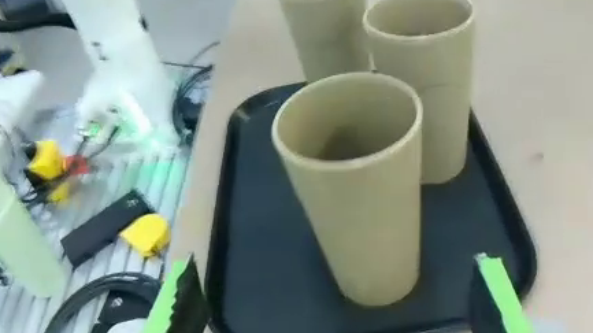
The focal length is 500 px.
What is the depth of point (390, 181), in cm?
26.6
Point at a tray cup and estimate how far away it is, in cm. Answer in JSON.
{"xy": [347, 133], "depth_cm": 33.6}
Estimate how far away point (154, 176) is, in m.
0.756
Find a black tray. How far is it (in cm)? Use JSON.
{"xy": [277, 303], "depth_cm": 36.9}
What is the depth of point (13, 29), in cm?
68.6
